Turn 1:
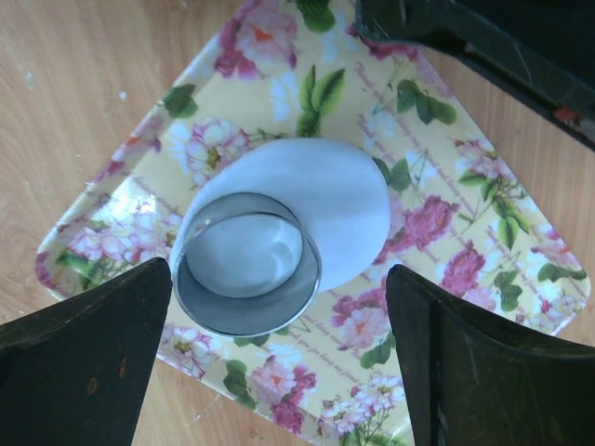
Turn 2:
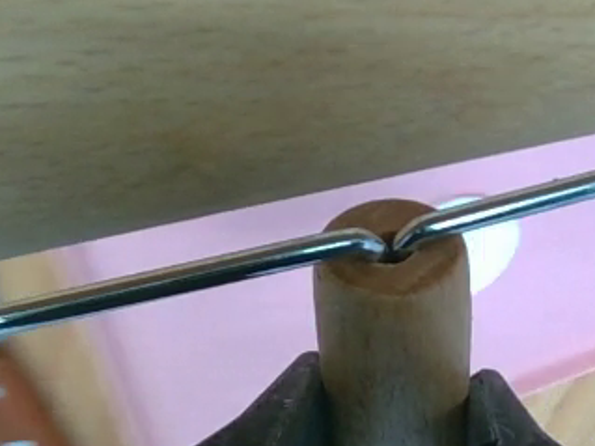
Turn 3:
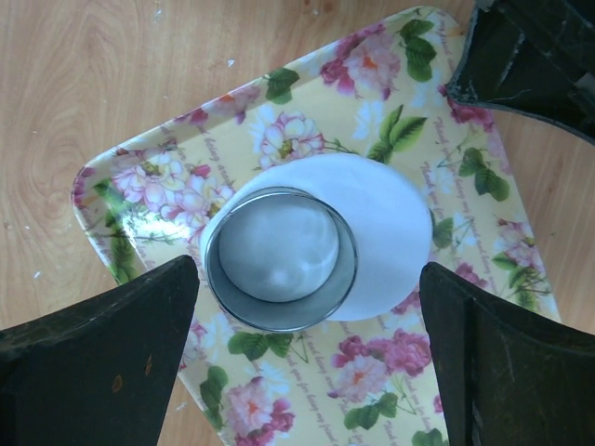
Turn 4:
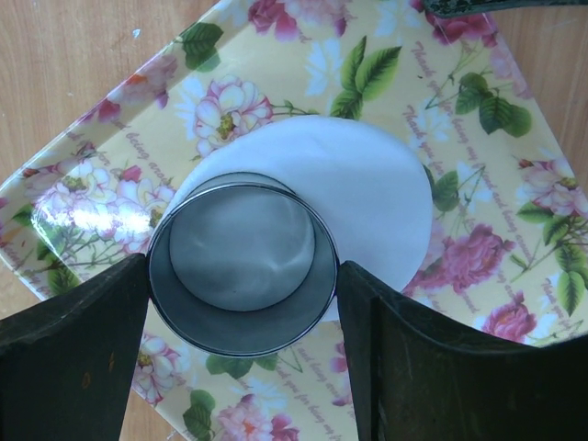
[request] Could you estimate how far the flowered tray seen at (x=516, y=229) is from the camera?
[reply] About 20.1 centimeters.
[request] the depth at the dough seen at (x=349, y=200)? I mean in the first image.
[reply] About 21.5 centimeters.
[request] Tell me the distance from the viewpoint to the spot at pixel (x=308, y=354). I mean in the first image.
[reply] About 26.2 centimeters.
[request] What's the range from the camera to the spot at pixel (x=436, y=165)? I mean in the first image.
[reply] About 23.2 centimeters.
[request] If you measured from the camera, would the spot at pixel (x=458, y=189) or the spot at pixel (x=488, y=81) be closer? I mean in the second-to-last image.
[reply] The spot at pixel (x=488, y=81).
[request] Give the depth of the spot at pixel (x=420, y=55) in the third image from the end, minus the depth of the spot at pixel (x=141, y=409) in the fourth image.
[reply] -11.2 centimeters.
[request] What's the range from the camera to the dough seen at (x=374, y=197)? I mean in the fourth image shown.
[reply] About 17.1 centimeters.
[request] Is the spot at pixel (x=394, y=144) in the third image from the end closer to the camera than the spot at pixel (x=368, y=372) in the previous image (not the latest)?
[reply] Yes.
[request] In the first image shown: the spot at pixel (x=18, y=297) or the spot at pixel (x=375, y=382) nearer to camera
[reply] The spot at pixel (x=18, y=297).
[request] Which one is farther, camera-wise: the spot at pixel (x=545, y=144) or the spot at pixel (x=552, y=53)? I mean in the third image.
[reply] The spot at pixel (x=545, y=144).
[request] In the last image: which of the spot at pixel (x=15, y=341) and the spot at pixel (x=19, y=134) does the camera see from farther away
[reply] The spot at pixel (x=19, y=134).
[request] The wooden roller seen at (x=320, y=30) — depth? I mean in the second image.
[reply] About 8.1 centimeters.
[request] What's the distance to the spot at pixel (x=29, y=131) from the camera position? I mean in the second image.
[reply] About 8.3 centimeters.
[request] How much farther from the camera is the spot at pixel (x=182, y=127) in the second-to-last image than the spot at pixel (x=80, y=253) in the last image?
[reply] 2.8 centimeters.
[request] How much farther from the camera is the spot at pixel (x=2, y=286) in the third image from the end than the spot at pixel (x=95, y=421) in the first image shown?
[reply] 19.3 centimeters.
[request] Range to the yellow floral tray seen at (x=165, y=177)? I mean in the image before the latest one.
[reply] About 20.9 centimeters.
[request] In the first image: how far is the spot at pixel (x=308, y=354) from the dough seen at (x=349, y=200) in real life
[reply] About 11.1 centimeters.
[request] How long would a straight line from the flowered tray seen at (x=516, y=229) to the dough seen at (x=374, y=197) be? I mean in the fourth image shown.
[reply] About 8.1 centimeters.
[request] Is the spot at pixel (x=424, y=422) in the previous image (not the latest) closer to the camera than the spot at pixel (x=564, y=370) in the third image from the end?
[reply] Yes.
